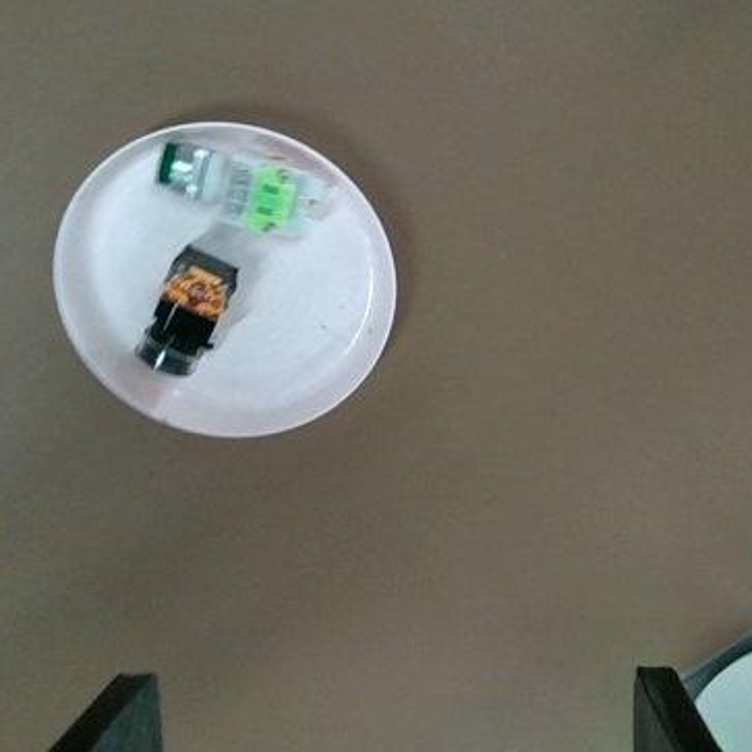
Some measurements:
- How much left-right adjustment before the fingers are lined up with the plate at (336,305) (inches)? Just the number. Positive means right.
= -2.4
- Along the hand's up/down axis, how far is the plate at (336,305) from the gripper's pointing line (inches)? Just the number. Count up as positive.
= +3.2
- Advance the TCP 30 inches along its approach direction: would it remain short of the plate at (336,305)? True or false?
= False
